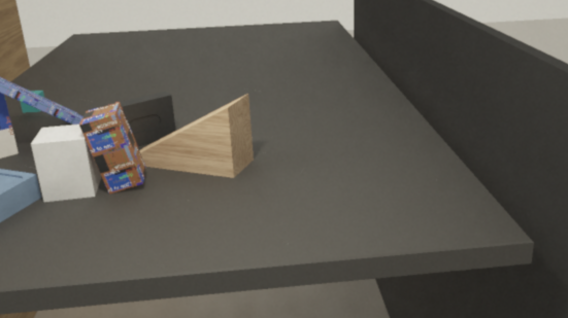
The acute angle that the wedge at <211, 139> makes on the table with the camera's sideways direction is 22°.
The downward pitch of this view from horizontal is 24°.
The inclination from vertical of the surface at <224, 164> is 0°.
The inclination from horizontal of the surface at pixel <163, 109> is 89°.
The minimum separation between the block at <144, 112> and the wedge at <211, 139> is 1 cm.
